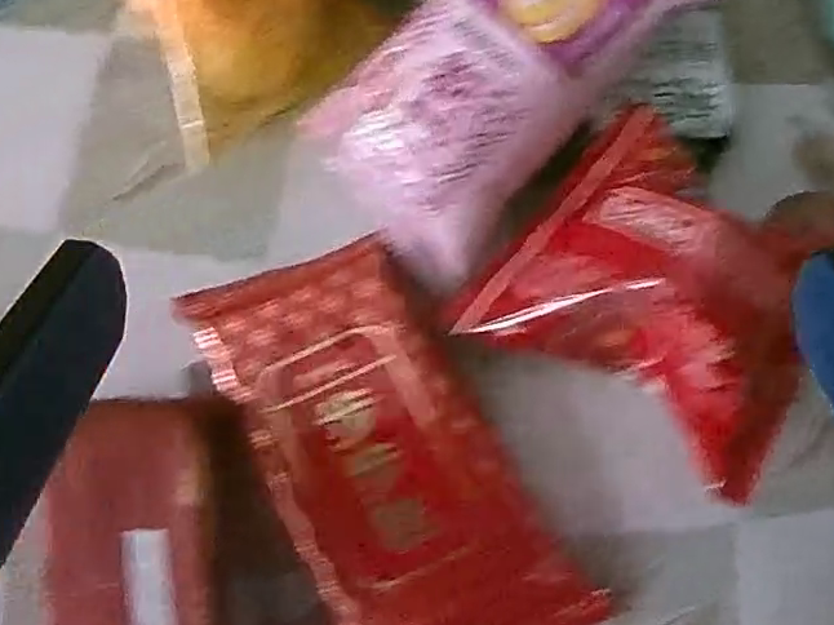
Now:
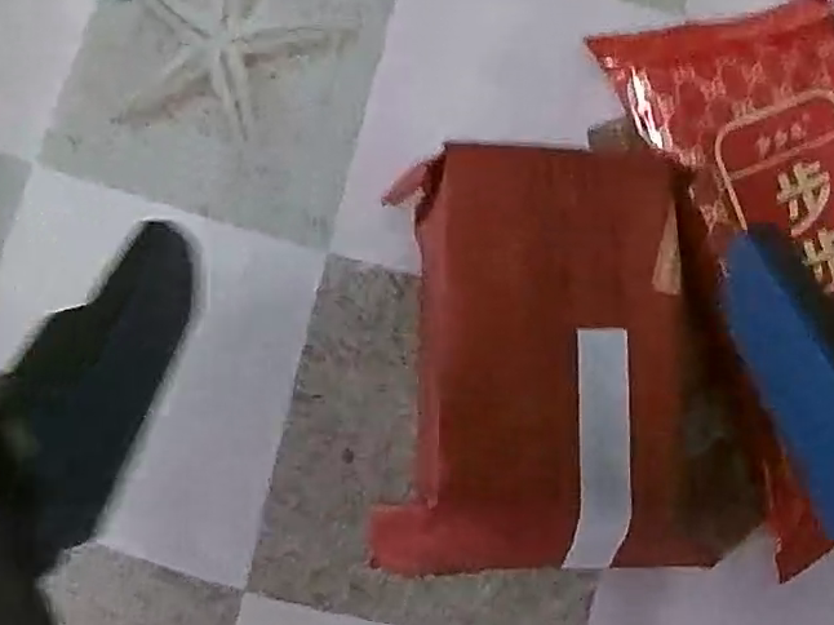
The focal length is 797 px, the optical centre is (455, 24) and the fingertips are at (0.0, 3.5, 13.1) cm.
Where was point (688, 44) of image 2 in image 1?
[248, 298]
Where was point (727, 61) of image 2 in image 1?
[279, 308]
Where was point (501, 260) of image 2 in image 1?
[73, 487]
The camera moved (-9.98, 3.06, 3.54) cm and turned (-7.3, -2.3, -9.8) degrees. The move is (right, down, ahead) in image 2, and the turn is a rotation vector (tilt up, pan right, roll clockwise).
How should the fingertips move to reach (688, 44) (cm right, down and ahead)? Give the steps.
Same point in image 1: (248, 298)
Lens distortion: noticeable, but triangulation still works here
Without the rotation = (248, 298) rotated by (7.3, 2.3, 9.8) degrees = (254, 153)
Parallax in x = 254 − 688 = -434 px
Pixels from centre = 254 − 455 = -201 px
Depth = (focal length × move right − pixels from centre × move ahead) / parallax = (797 × (-9.98) − (-201) × 3.54) / (-434) = (-7954.06 − (-711.54)) / (-434) = -7242.52 / (-434) = 16.7 cm
Right of the camera ≈ 5.1 cm
Down from the camera ≈ 0.4 cm
From the fingertips = (right, down, depth) − fingertips = (5.1, 0.4, 16.7) − (0.0, 3.5, 13.1) = (5.1, -3.1, 3.6) cm
Between the fingers? no
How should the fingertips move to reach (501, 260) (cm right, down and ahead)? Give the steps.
Same point in image 1: (73, 487)
Lens distortion: too large to triangulate
Estimated depth ≈ 11.9 cm
Right of the camera ≈ 0.7 cm
Down from the camera ≈ 3.7 cm
From the fingertips = (right, down, depth) − fingertips = (0.7, 3.7, 11.9) − (0.0, 3.5, 13.1) = (0.7, 0.2, -1.2) cm
Between the fingers? yes
